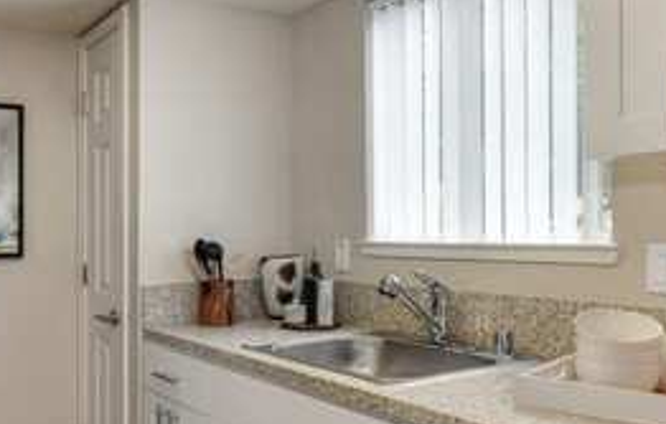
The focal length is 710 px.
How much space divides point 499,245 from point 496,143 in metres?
0.31

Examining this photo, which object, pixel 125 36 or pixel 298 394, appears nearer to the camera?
pixel 298 394

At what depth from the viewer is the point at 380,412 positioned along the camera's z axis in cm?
153

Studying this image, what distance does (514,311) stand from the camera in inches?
81.0

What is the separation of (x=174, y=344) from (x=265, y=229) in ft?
2.29

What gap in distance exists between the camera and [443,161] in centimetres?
237

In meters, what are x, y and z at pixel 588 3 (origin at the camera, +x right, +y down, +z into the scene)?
(0.51, -0.42, 1.58)

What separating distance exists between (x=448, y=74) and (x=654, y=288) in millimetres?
912

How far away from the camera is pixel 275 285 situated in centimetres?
266

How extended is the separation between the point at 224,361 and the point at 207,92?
44.0 inches

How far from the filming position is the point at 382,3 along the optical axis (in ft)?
8.35

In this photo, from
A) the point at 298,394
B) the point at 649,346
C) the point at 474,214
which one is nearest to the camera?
the point at 649,346

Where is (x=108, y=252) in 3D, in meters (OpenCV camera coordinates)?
(-0.89, 0.16, 2.70)

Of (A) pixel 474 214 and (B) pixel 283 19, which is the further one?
(B) pixel 283 19

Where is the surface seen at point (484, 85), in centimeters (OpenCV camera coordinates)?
(43, -38, 225)

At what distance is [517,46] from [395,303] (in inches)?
34.6

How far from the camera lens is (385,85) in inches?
101

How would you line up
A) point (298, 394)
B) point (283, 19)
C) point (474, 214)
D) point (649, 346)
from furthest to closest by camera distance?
point (283, 19) > point (474, 214) > point (298, 394) > point (649, 346)

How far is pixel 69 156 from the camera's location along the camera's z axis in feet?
9.75

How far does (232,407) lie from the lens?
6.58 ft

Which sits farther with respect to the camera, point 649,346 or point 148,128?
point 148,128

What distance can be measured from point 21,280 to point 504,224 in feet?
6.33

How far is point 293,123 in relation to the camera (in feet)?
9.65
